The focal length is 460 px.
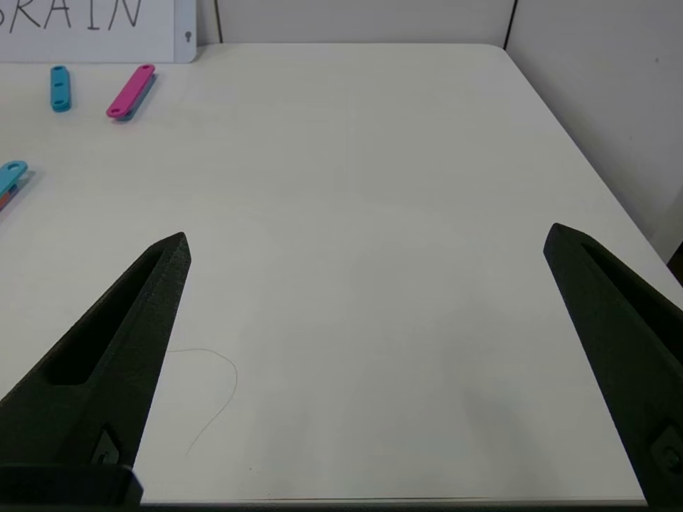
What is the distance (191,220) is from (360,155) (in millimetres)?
164

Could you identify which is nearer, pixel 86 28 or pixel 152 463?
pixel 152 463

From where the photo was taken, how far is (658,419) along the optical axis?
0.083m

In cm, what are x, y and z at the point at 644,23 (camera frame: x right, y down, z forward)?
(25.4, -19.5, 39.3)

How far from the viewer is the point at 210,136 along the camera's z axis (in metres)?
0.450

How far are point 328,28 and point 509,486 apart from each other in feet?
1.961

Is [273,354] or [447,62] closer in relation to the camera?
[273,354]

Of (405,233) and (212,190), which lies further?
(212,190)

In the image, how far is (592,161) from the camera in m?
0.465

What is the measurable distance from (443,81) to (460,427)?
1.436 feet

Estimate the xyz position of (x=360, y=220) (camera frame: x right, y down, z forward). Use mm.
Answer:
(14, -27, 353)

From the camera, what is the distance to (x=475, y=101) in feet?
1.689

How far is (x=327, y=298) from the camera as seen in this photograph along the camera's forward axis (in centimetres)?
29.6

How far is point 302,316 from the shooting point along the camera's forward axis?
285 millimetres

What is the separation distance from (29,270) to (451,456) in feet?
0.966

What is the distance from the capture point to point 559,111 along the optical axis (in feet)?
1.726

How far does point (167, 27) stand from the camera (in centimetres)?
57.9
